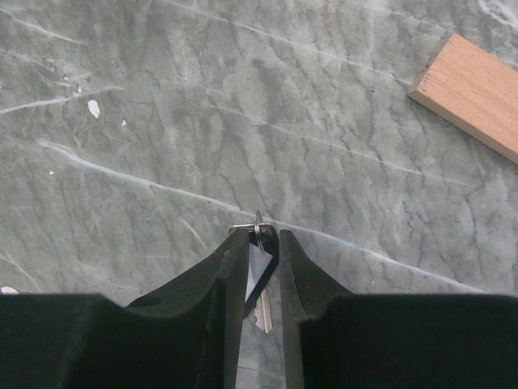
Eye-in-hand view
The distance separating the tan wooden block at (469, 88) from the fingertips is 9.9 cm.
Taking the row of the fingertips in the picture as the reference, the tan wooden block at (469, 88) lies above it.
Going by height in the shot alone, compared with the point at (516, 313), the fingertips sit higher.
